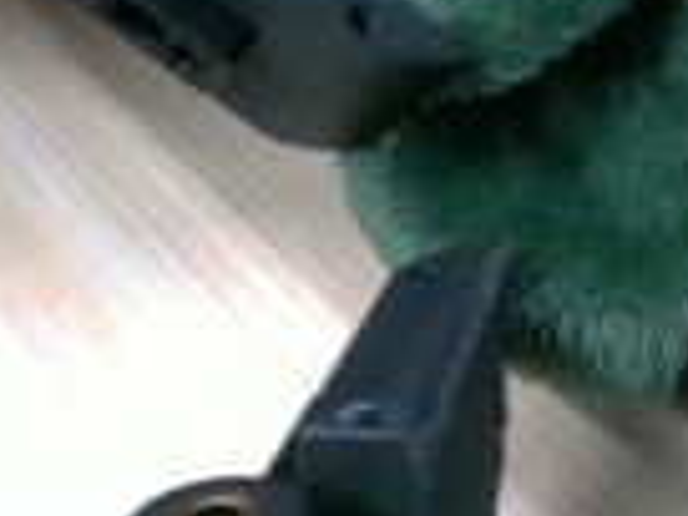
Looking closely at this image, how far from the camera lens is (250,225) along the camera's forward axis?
15.0 centimetres

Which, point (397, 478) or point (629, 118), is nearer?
point (397, 478)

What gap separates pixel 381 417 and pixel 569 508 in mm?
54

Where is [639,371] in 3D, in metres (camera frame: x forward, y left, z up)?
(0.107, -0.029, -0.011)

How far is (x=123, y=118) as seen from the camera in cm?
16.7

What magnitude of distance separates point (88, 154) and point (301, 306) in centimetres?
4.4

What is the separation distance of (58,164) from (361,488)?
109 millimetres

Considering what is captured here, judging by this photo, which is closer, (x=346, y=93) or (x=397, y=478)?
(x=397, y=478)

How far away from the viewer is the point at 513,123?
128mm

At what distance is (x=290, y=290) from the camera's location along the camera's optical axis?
0.467 ft

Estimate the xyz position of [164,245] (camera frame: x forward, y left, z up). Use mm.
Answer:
(153, 22, 2)

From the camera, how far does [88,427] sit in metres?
0.142

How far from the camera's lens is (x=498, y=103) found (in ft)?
0.427

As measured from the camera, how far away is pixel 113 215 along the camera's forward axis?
0.158 metres

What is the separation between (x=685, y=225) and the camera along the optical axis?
0.370ft

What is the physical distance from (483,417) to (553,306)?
2.1cm

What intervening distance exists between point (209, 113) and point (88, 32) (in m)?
0.029

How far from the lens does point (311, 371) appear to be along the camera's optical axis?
0.444 ft

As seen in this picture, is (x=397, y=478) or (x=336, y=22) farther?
(x=336, y=22)

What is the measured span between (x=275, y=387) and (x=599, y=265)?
0.049 meters

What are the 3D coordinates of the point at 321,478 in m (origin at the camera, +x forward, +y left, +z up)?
(0.069, 0.001, -0.013)
